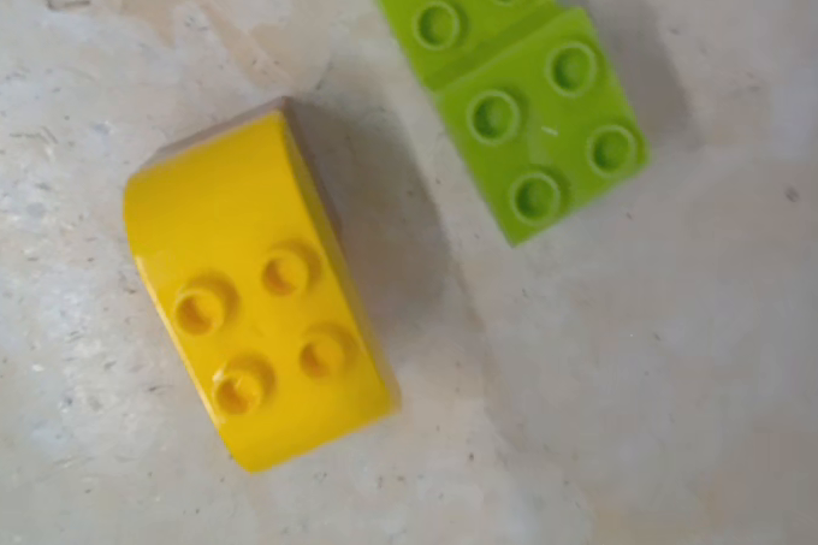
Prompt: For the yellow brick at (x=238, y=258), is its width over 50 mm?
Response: no

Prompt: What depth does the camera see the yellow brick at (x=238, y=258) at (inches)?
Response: 5.9 in

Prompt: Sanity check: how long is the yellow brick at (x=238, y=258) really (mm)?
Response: 60 mm

